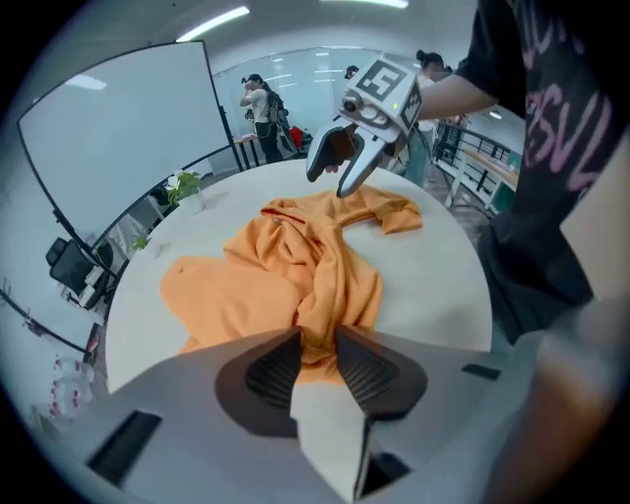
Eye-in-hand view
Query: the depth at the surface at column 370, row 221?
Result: About 29.3 cm
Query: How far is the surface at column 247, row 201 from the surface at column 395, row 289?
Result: About 44.7 cm
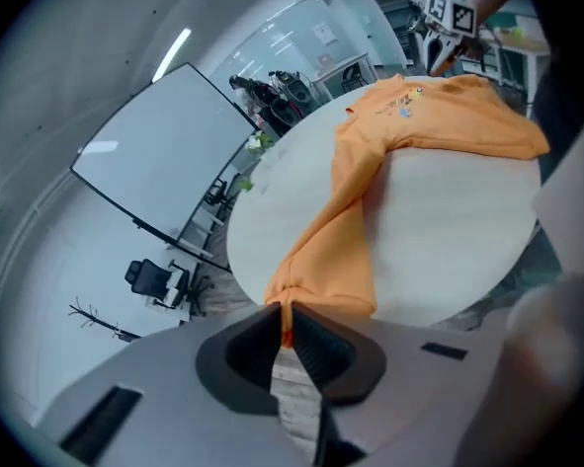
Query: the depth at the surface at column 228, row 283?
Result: About 168.1 cm
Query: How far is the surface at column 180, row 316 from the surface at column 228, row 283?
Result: About 118.7 cm
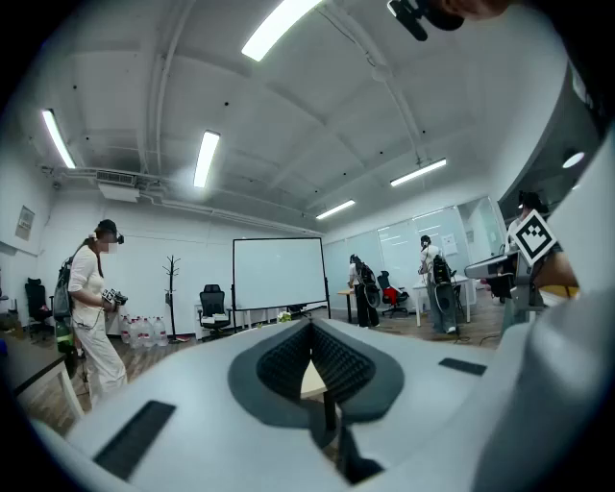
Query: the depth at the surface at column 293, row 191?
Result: About 407.4 cm
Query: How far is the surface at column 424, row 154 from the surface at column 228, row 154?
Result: About 420.2 cm
